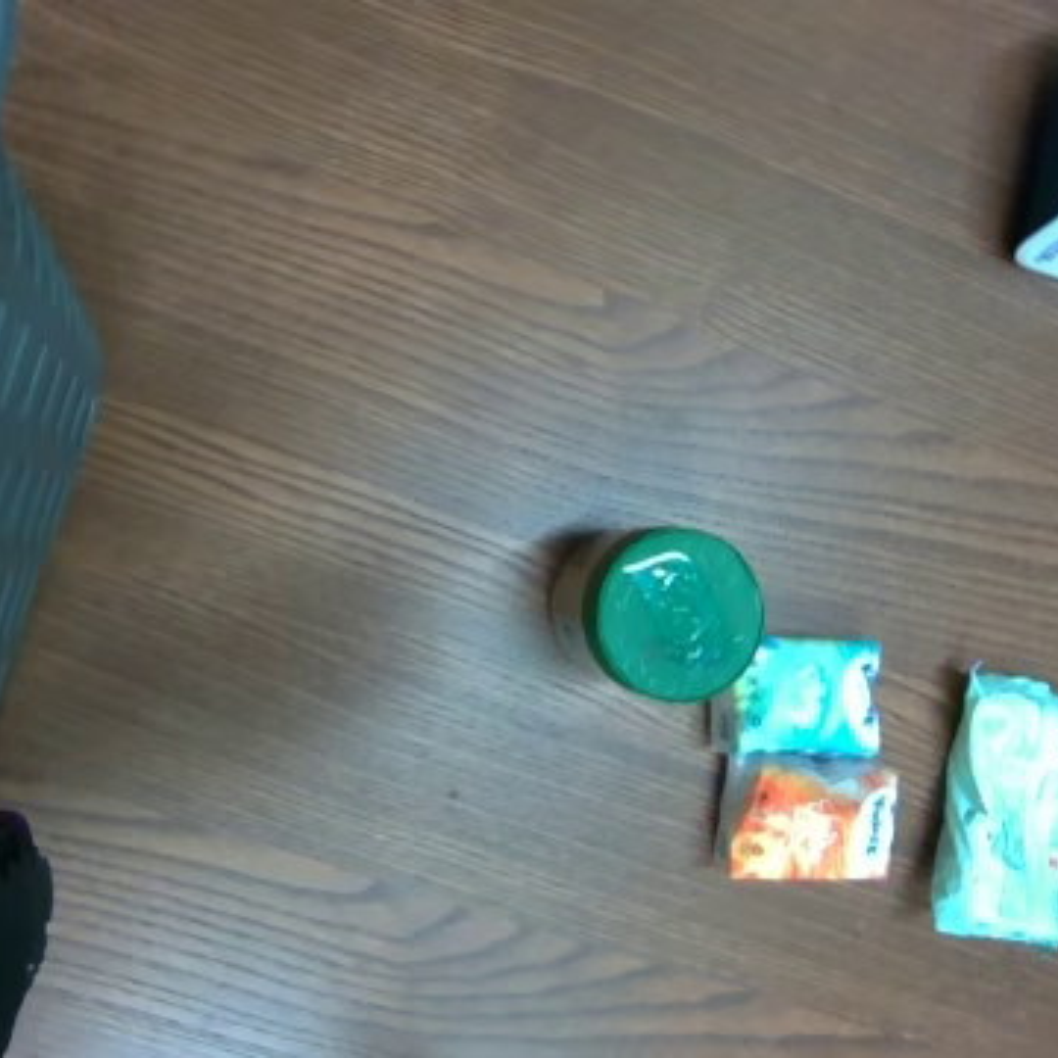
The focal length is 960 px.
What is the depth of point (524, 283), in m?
0.437
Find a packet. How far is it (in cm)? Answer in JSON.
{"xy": [1033, 733], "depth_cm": 44.4}
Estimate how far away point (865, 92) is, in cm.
46.8
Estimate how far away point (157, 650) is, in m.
0.406
